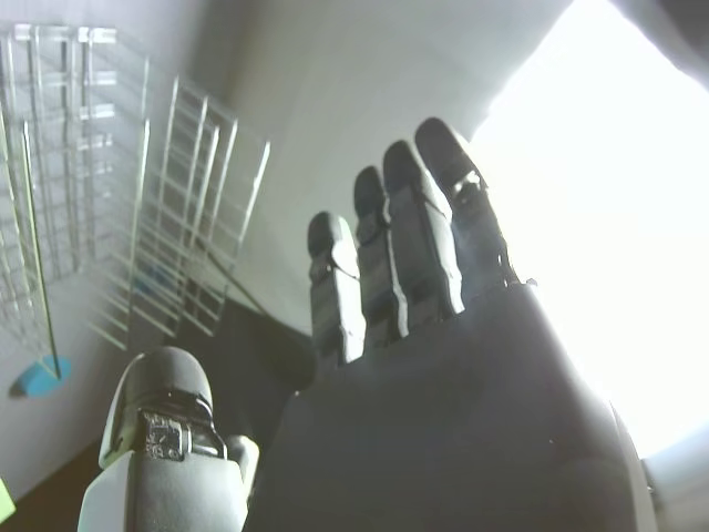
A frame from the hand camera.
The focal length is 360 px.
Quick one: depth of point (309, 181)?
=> 46.7 centimeters.
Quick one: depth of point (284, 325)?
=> 57.7 centimeters.
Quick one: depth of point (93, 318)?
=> 44.3 centimeters.
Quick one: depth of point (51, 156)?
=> 28.2 centimeters.
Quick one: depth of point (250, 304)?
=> 57.4 centimeters.
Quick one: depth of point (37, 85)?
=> 24.2 centimeters.
